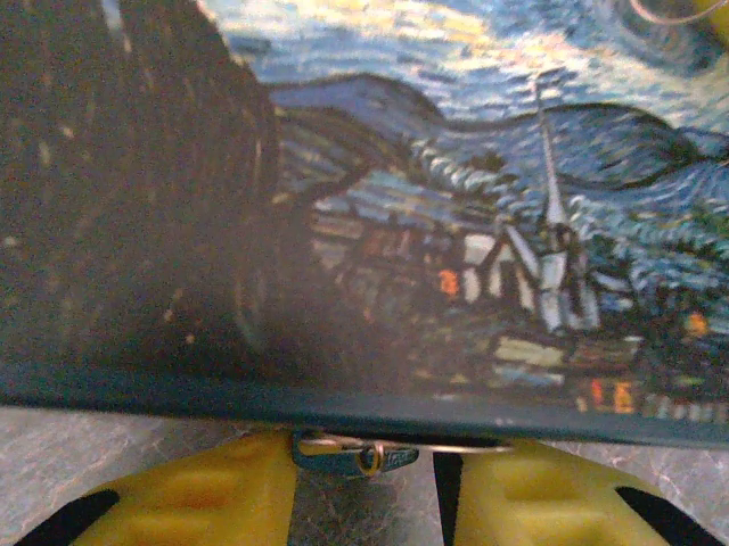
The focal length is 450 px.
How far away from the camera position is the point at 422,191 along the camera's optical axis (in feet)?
0.177

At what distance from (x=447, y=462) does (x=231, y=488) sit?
0.038m

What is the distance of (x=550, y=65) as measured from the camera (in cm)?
6.6

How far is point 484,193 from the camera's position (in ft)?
0.186

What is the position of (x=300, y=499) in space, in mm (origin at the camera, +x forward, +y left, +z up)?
(104, 14, -53)

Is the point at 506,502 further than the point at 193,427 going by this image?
No

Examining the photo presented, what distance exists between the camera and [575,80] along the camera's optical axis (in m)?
0.067

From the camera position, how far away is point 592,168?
63mm

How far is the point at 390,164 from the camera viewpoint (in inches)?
2.11

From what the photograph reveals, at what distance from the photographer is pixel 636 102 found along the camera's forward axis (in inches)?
2.71

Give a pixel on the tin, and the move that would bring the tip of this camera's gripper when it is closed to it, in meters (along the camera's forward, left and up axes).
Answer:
(456, 228), offset (-0.039, -0.011, 0.040)

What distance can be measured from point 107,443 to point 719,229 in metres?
0.120

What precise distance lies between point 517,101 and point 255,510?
6.9 cm

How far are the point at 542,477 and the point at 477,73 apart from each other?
2.44 inches

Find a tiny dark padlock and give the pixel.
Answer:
(353, 457)

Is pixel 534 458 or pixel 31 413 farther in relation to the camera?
pixel 31 413

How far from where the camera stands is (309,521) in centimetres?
10.3

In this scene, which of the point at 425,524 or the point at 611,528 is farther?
the point at 425,524

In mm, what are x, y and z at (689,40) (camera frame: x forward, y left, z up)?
(76, -56, 40)
